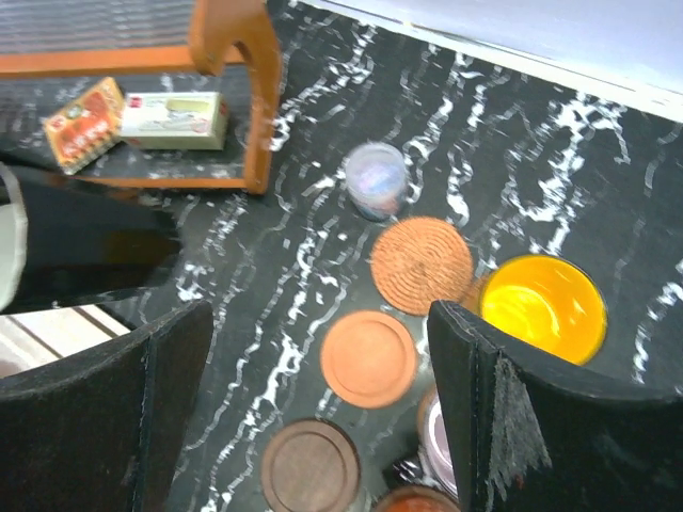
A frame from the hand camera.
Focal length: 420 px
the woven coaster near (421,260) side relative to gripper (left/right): right
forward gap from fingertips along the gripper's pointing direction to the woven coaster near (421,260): 18 cm
